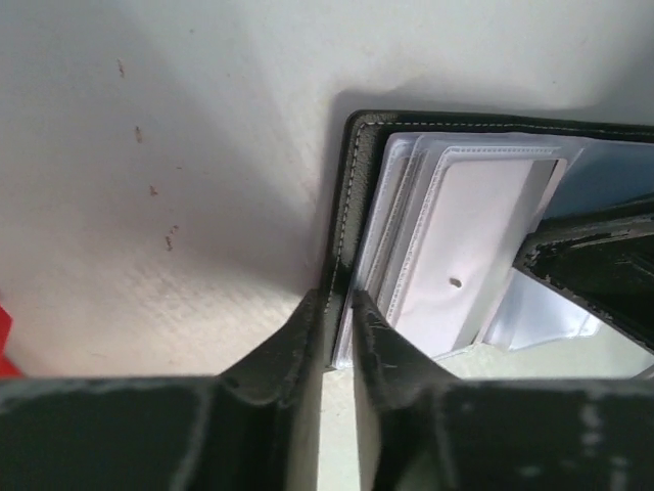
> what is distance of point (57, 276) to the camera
11.8 cm
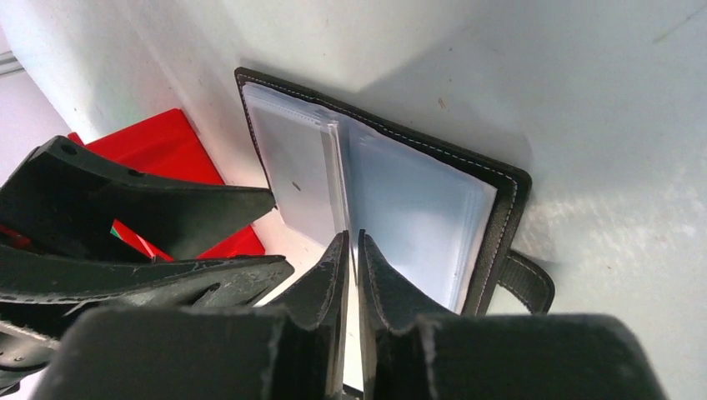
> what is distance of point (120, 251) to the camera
20.1 cm
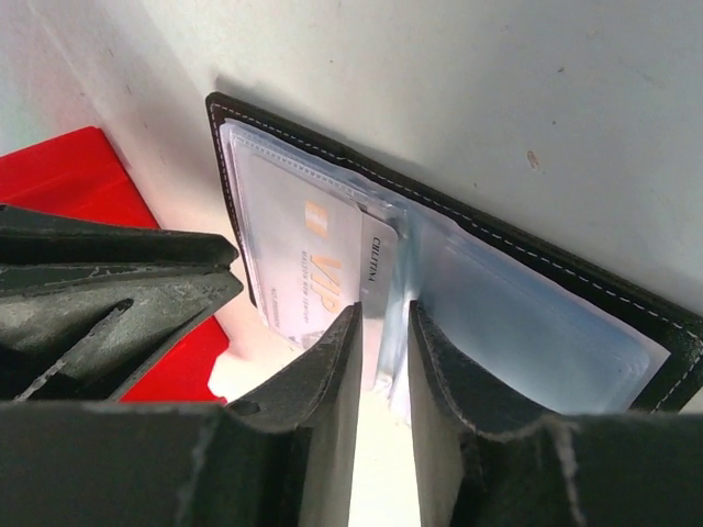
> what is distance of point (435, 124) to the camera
10.9 cm
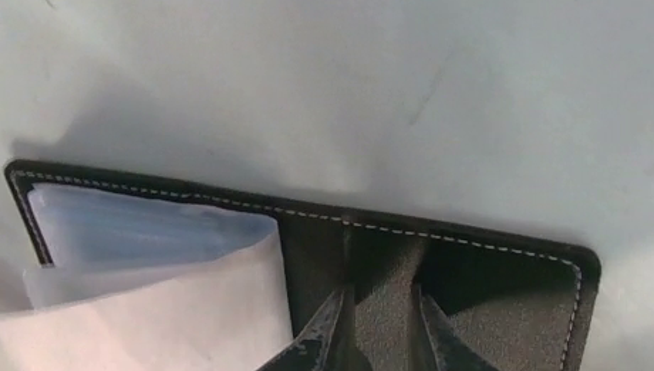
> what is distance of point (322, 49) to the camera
12.8 cm
